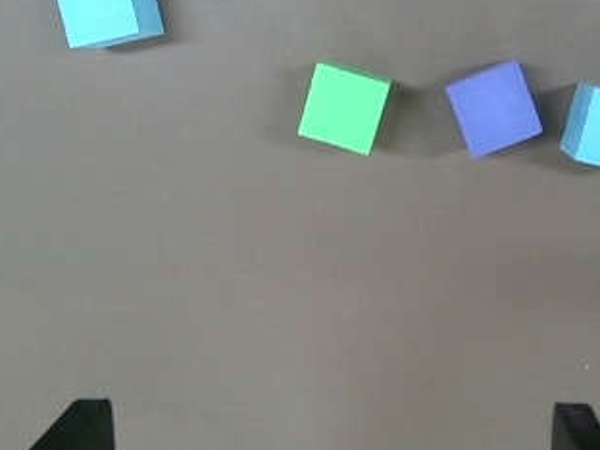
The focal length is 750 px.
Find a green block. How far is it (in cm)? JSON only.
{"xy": [345, 102], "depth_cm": 59.2}
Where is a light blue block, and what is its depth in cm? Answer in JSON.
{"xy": [106, 0], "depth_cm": 59.1}
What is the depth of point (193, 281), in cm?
68.7
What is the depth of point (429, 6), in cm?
63.7
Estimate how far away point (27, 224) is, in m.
0.686
